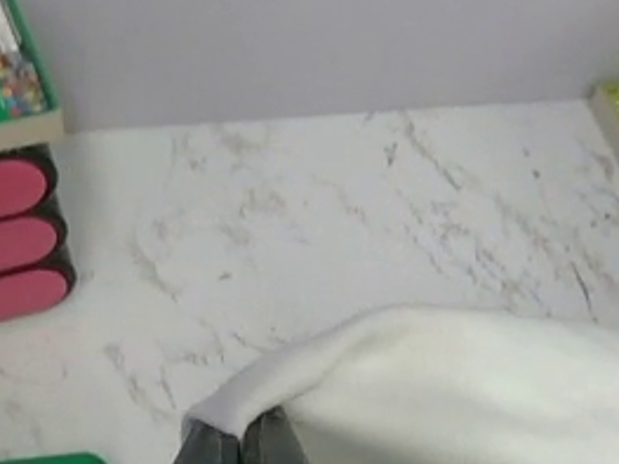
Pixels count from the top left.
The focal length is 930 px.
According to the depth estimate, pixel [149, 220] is 77.7 centimeters from the camera.
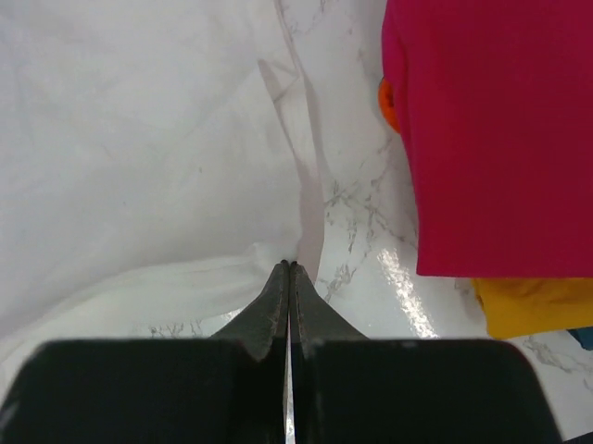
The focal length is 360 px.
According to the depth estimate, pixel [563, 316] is 20.2 centimeters from the camera.
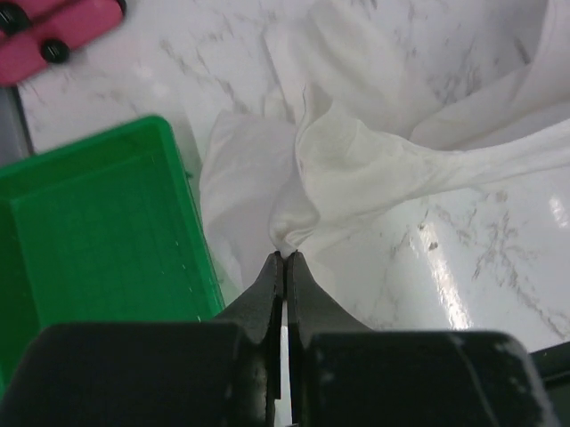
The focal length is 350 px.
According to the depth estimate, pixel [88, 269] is 40.8 centimeters from the camera.
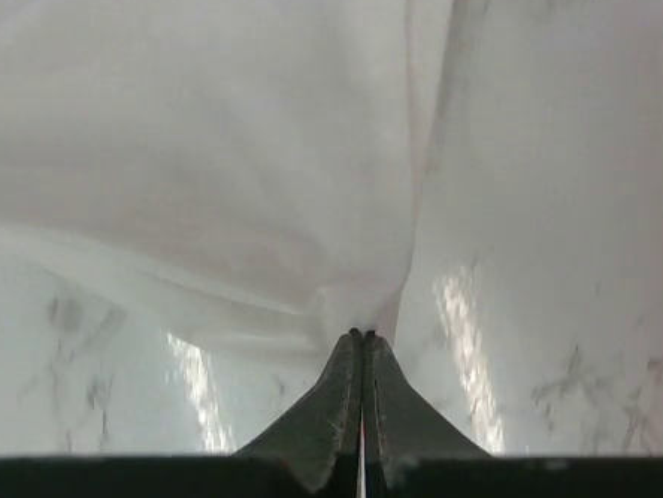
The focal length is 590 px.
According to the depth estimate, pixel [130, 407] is 21.3 centimeters from the camera.
